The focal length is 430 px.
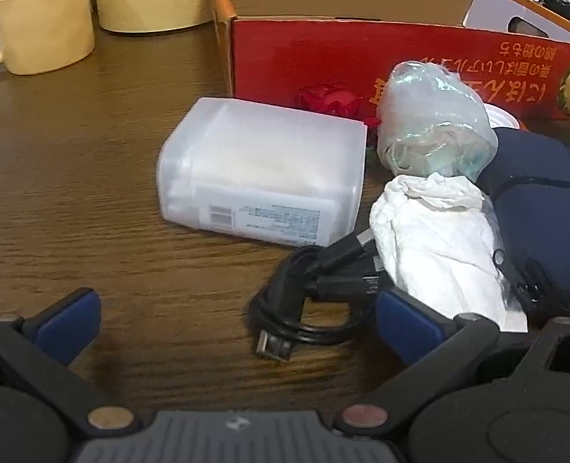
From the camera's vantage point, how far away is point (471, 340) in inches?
3.46

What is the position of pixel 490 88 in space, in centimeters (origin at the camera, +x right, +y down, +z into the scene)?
(14.8, -9.6, 27.0)

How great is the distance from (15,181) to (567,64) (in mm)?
393

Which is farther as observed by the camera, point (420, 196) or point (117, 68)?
point (117, 68)

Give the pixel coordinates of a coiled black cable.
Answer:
(312, 301)

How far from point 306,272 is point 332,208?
0.027 meters

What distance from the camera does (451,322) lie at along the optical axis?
106mm

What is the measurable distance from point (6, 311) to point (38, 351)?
4.06 inches

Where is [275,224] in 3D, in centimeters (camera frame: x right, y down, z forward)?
(-0.4, -0.3, 17.7)

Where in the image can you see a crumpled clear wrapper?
(433, 127)

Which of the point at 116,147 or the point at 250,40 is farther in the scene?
the point at 116,147

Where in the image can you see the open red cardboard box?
(358, 51)

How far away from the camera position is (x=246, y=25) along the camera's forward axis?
0.210 metres

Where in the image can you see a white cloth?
(440,237)

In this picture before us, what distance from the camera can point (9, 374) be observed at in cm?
7.0

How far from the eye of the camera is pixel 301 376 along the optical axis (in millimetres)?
148

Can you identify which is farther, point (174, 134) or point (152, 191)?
point (152, 191)

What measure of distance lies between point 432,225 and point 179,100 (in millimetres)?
200

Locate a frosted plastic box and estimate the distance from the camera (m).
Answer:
(265, 174), 0.170 m

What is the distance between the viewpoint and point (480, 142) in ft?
0.651

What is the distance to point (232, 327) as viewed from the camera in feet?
0.526

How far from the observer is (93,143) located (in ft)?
0.803
